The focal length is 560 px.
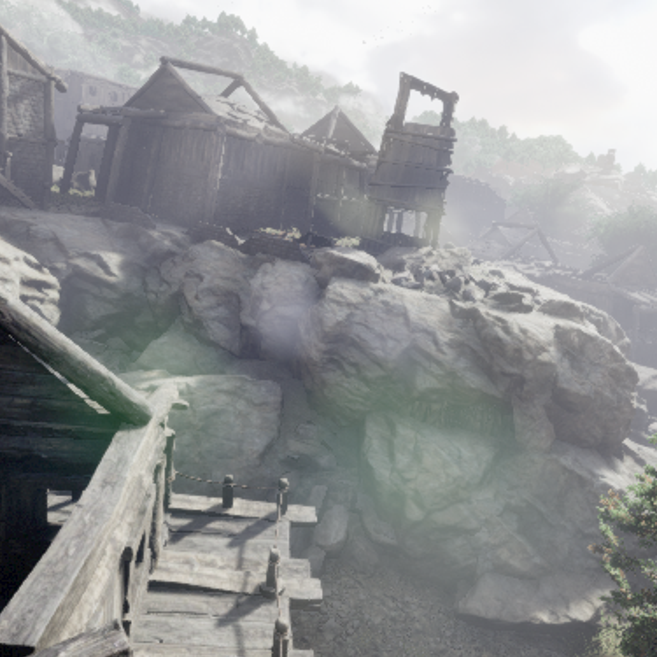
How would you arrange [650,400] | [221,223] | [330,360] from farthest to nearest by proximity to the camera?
[650,400], [221,223], [330,360]

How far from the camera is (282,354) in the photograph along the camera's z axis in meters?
20.2

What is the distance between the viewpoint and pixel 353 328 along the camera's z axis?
18124 mm

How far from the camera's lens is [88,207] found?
29.5 m

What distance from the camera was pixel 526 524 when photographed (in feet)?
52.5

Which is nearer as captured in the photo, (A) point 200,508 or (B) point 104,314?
(A) point 200,508

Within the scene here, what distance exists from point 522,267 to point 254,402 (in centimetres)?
3034

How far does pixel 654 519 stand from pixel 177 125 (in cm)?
2775

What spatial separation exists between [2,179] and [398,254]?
17094 millimetres

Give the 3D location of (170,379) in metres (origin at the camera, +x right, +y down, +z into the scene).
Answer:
(-4.56, 1.38, 17.22)

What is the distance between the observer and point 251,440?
56.2 feet

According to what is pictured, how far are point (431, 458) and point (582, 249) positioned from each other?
59692mm

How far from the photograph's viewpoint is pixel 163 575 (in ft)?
33.2

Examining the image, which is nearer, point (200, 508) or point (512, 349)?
point (200, 508)

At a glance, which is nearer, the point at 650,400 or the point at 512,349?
the point at 512,349

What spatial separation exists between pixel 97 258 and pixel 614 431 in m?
20.9

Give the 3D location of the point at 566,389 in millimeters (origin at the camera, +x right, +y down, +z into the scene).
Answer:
(7121, 1765, 16448)

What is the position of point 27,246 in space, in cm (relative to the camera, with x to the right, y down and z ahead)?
(-1202, -345, 2337)

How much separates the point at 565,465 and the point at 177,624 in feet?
36.5

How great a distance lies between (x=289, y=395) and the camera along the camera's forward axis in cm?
1922

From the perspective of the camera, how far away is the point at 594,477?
15.9 metres

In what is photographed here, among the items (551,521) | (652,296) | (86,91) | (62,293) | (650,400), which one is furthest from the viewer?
(86,91)

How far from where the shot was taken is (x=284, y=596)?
33.7 feet
